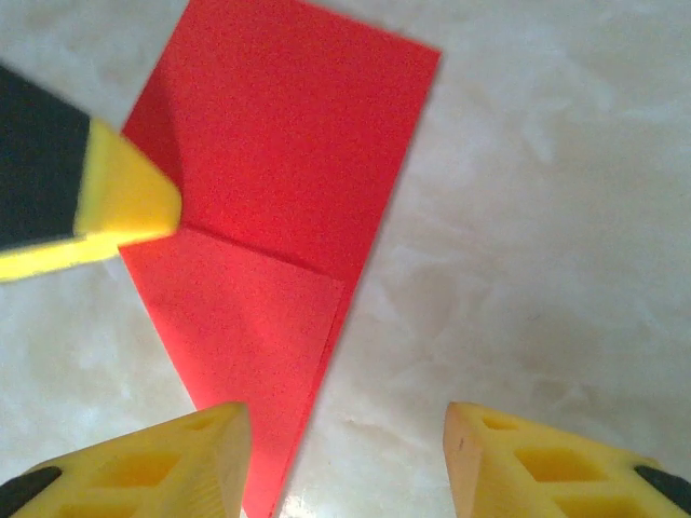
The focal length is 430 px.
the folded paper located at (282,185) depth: 16.7 centimeters
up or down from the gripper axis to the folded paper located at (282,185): Up
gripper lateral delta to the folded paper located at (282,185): Left 2.5 centimeters
